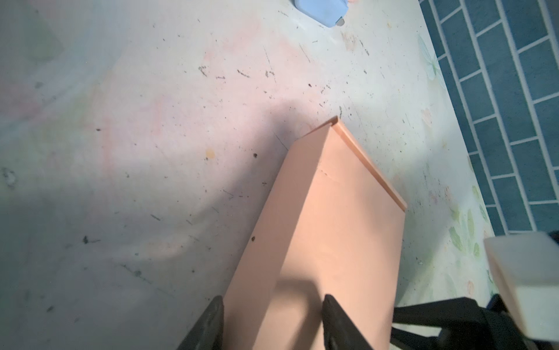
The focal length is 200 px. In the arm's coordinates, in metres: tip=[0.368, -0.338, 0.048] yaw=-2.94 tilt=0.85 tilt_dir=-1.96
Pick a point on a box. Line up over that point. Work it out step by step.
Box: at (325, 244)
Going straight down, the gripper lands at: (270, 305)
Error right in the image ≈ 0.029 m
Error up in the image ≈ 0.026 m
Image right, in the arm's axes = (cos(yaw), sin(yaw)) = (cos(-2.94), sin(-2.94)) = (-0.980, -0.200)
Image up, in the arm's axes = (-sin(yaw), cos(yaw)) = (0.200, -0.980)
Move = error right × image right + error up × image up = 0.029 × (-0.980, -0.200) + 0.026 × (0.200, -0.980) = (-0.023, -0.031) m
New position = tip + move = (0.368, -0.338) + (-0.023, -0.031) = (0.345, -0.369) m
Length of the move = √((-0.023)² + (-0.031)²) = 0.039 m
Lined up to begin with (within 0.02 m)? 0.039 ≥ 0.02, so no
